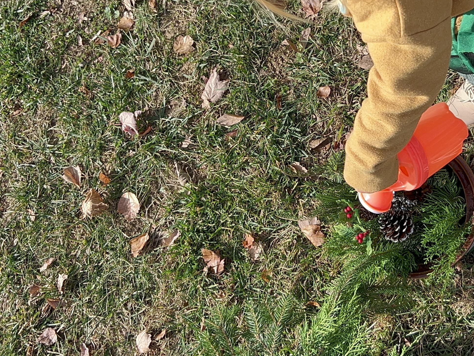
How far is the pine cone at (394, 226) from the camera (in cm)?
217.2
